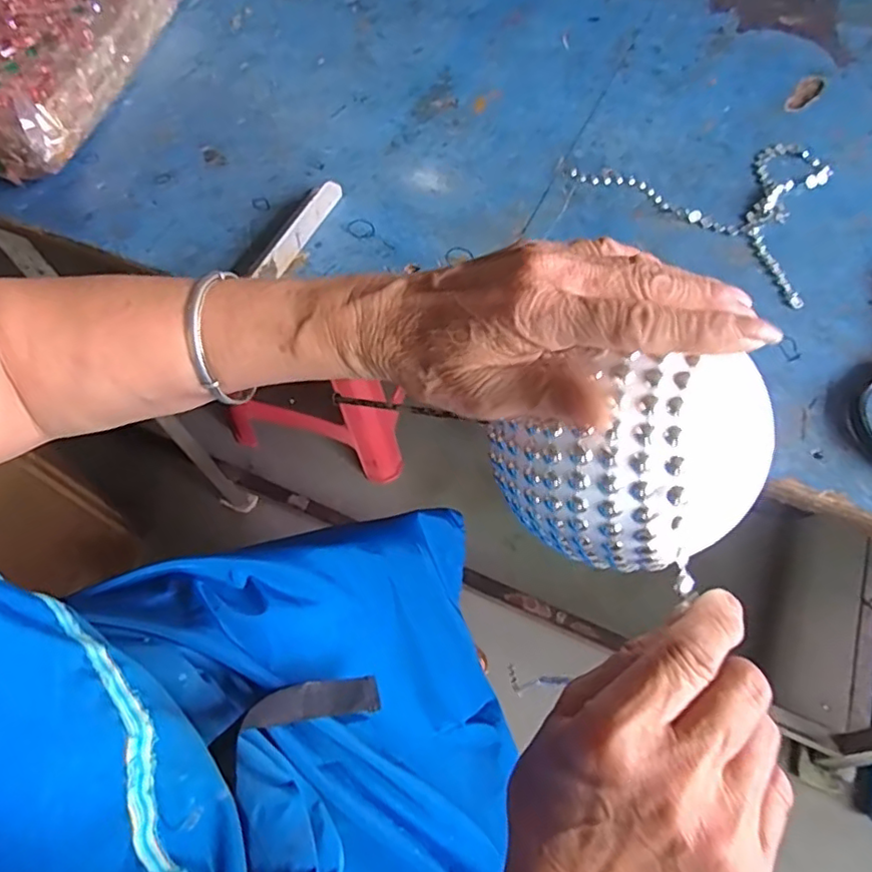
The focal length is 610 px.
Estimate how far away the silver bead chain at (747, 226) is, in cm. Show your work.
Opposite edges: (566, 170), (802, 308)
Actual size ≈ 22.8 cm
Apparent size = √((802 − 566)² + (308 − 170)²) = 273 px
Depth = focal length × actual size ÷ apparent size = 610 × 22.8 ÷ 273 = 50.9 cm
